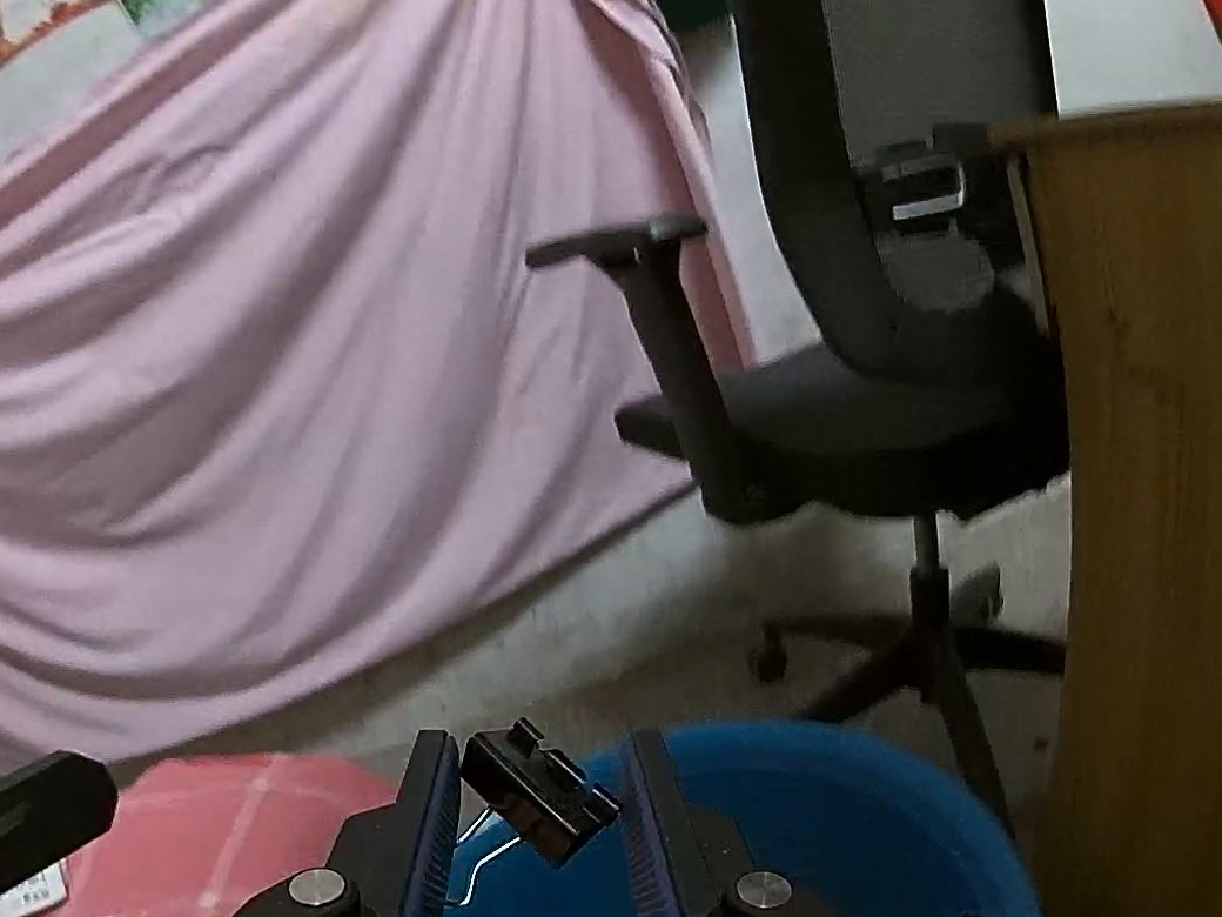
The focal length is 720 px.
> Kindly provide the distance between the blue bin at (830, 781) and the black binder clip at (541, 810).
Roughly 215mm in a straight line.
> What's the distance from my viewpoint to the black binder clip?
Roughly 104mm from the viewpoint.
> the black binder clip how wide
14mm
